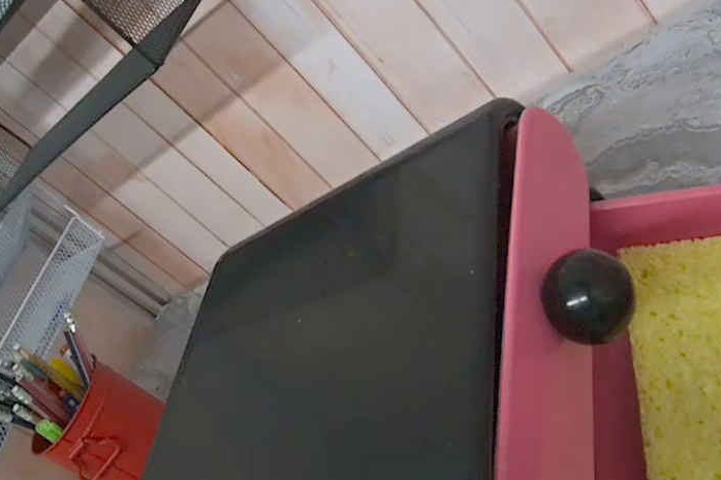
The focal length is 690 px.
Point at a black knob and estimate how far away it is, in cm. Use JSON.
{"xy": [587, 283], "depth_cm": 23.6}
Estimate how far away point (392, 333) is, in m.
0.262
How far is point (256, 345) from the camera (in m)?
0.330
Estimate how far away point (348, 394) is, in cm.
25.9
